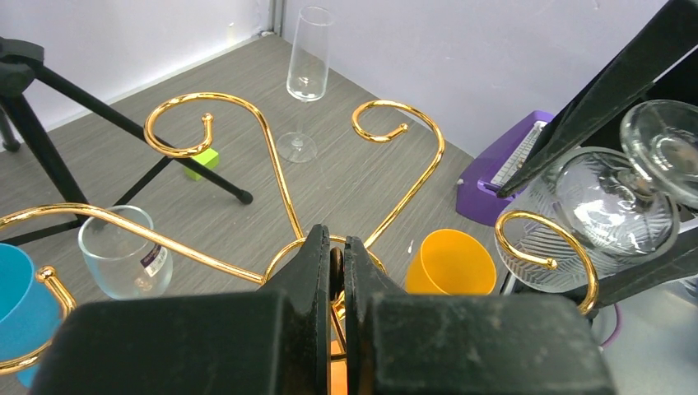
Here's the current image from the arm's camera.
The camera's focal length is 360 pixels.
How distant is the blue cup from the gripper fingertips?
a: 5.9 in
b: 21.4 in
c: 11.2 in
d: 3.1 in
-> c
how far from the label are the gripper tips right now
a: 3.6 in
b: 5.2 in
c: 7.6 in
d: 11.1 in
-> c
